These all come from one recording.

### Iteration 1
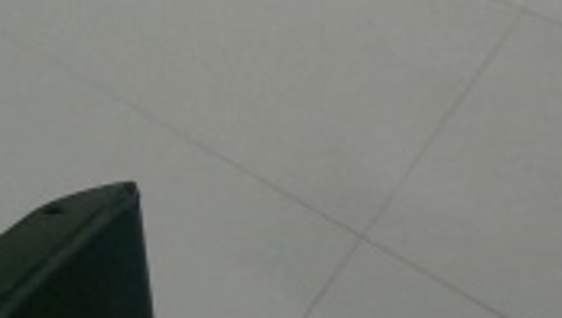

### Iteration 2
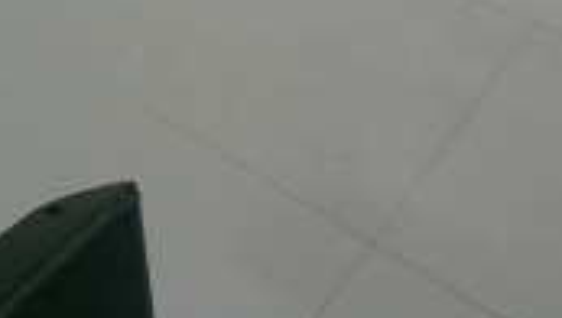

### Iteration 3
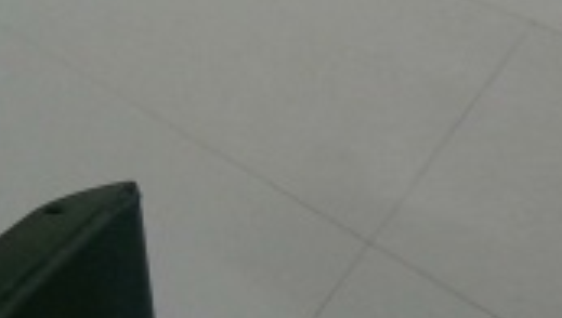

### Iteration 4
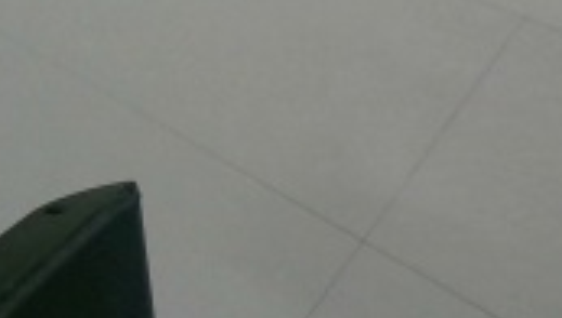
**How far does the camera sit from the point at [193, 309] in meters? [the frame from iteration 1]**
roughly 0.206 m

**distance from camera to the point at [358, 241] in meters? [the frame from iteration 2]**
roughly 0.203 m

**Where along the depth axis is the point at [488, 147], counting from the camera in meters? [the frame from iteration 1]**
roughly 0.201 m

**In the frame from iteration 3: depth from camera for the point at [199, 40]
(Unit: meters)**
roughly 0.263 m

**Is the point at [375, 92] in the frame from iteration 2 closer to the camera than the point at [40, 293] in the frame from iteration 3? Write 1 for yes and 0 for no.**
0

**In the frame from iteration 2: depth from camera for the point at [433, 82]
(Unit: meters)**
roughly 0.224 m

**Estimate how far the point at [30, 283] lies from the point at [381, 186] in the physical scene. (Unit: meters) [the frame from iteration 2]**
roughly 0.147 m

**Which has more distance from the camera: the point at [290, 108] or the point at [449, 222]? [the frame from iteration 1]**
the point at [290, 108]

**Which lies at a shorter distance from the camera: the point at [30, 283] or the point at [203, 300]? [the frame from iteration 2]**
the point at [30, 283]

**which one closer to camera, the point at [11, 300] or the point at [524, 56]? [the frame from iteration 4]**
the point at [11, 300]

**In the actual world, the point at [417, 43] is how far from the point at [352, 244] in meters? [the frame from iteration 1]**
roughly 0.073 m

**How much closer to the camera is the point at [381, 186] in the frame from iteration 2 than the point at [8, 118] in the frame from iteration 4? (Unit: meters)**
0.058 m

